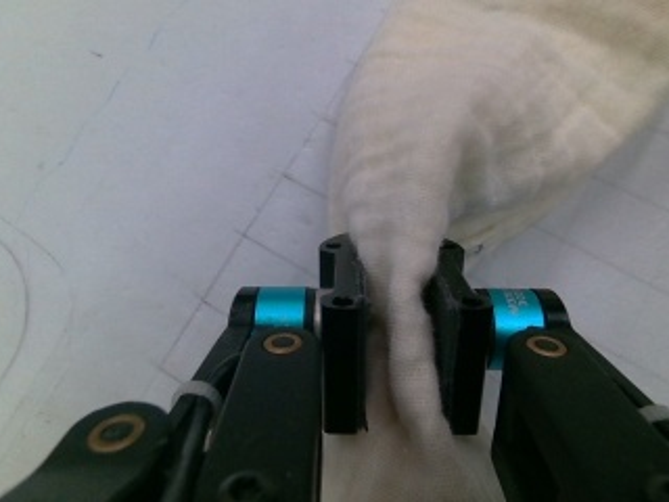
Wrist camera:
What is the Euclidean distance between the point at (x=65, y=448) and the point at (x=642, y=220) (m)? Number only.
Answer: 0.130
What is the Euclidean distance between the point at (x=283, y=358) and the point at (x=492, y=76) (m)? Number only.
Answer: 0.069
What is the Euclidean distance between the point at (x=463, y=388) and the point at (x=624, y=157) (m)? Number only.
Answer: 0.084
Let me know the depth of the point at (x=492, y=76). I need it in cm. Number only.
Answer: 9.0
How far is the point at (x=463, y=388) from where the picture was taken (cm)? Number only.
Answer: 7.7
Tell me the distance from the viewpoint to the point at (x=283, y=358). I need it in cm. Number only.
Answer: 6.6
